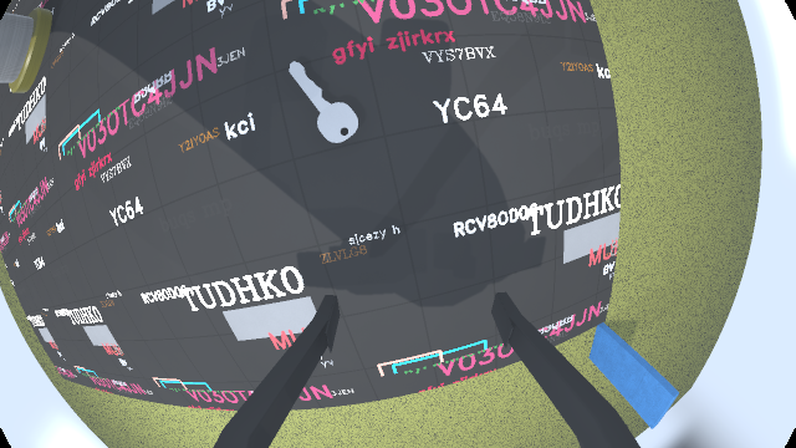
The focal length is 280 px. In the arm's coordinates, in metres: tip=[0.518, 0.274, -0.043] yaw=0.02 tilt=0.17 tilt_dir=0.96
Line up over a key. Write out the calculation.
Key: pixel (328, 112)
Where the gripper would land: (410, 283)
Error right in the picture ≈ -0.039 m
Error up in the picture ≈ 0.092 m
Picture right, in the arm's axes = (cos(yaw), sin(yaw)) = (cos(0.02), sin(0.02)) = (1.000, 0.020)
Picture up, in the arm's axes = (-sin(yaw), cos(yaw)) = (-0.020, 1.000)
Move = error right · picture right + error up · picture up = -0.039 · (1.000, 0.020) + 0.092 · (-0.020, 1.000) = (-0.041, 0.091) m
Goal = tip + move = (0.518, 0.274) + (-0.041, 0.091) = (0.477, 0.365) m
Distance to move = √((-0.041)² + 0.091²) = 0.100 m
Lined up to begin with (within 0.02 m)? 0.100 ≥ 0.02, so no
